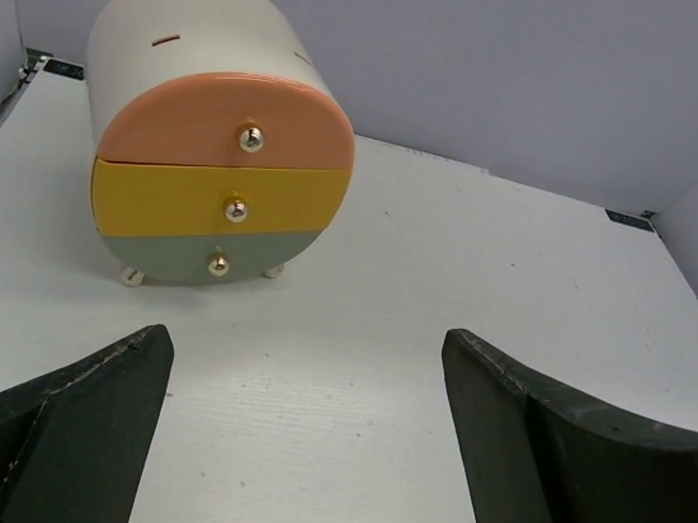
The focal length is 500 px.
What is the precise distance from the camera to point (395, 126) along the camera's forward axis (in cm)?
86.3

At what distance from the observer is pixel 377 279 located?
63.7 cm

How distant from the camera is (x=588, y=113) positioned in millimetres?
870

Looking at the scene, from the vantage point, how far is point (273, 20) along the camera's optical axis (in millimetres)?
446

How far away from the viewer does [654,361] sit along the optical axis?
73.0cm

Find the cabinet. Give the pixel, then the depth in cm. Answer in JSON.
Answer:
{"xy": [306, 392], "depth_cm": 49.7}

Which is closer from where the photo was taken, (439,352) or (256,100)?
(256,100)

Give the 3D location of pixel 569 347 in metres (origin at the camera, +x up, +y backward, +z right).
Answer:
(-0.116, -0.683, 0.297)

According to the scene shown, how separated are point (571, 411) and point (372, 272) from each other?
21.98 inches

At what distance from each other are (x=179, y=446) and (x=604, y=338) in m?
0.597

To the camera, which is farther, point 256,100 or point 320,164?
point 320,164

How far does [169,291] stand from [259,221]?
0.140 meters

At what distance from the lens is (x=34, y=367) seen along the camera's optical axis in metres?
0.417

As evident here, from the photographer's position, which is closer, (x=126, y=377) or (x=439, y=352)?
(x=126, y=377)

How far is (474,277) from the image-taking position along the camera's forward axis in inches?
27.79

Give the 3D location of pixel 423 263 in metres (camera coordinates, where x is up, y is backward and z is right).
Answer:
(-0.003, -0.688, 0.101)

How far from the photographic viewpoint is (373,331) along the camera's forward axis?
0.579 meters

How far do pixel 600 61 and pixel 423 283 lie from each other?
0.468 meters
